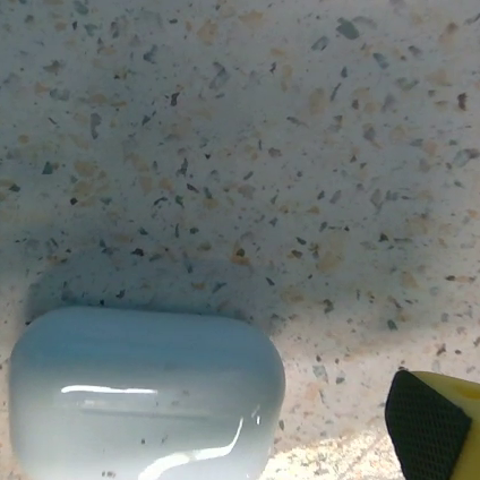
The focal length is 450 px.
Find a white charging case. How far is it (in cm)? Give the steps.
Position in the image: (146, 400)
Opposite edges: (9, 396), (278, 413)
Span in pixels = sqrt((278 - 9)**2 + (413 - 396)**2) = 270 px
Real span ~ 5.8 cm
Distance = focal length * real span / span in pixels = 450 * 5.8 / 270 = 9.7 cm
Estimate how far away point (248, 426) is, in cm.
9.4
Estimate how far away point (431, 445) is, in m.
0.078
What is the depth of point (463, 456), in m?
0.070
